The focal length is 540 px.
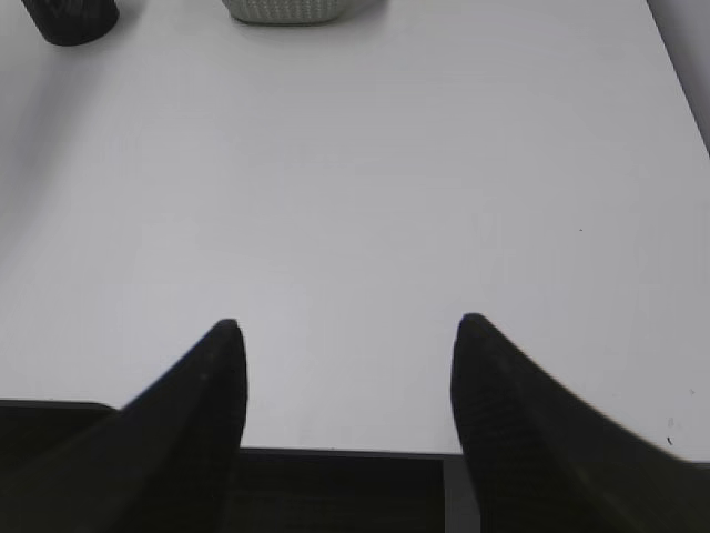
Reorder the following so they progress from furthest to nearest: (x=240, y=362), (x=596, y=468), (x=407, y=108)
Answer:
1. (x=407, y=108)
2. (x=240, y=362)
3. (x=596, y=468)

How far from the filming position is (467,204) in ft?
1.342

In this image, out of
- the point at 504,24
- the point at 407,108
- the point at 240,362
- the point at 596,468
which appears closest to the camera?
the point at 596,468

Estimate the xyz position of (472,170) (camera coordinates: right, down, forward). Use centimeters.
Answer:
(9.0, -5.9, 42.6)

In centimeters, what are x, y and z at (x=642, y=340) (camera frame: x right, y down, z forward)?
(18.2, 6.0, 34.9)

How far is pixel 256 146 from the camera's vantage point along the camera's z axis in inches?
17.64

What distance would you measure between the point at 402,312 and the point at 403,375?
4.3cm

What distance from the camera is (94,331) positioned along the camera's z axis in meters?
0.367

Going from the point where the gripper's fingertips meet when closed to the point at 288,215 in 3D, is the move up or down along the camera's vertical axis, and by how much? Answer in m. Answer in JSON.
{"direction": "up", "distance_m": 0.048}

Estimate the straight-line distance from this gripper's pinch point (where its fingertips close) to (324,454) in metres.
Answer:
0.227

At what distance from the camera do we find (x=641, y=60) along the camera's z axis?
48.2 centimetres

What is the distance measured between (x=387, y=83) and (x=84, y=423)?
0.350 meters

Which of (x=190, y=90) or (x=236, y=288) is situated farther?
(x=190, y=90)

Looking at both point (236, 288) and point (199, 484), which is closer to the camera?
point (199, 484)

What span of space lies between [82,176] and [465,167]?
0.998 ft

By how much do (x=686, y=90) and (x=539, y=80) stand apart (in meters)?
0.137

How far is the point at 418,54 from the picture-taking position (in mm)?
499

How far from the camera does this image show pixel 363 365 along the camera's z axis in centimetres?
34.7

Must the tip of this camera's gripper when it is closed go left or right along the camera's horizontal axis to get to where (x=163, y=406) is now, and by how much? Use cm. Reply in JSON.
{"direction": "left", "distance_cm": 2.8}

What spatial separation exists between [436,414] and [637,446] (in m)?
0.269

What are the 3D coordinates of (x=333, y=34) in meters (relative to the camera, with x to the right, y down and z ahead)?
(-0.023, -0.200, 0.518)

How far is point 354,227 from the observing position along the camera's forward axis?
1.321ft

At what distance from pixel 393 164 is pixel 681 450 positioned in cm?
26.8

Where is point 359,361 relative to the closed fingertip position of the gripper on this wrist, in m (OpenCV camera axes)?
(0.003, 0.048, 0.227)

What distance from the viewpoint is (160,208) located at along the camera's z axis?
0.418 m

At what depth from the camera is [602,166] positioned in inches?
16.68

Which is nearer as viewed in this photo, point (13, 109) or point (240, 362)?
point (240, 362)
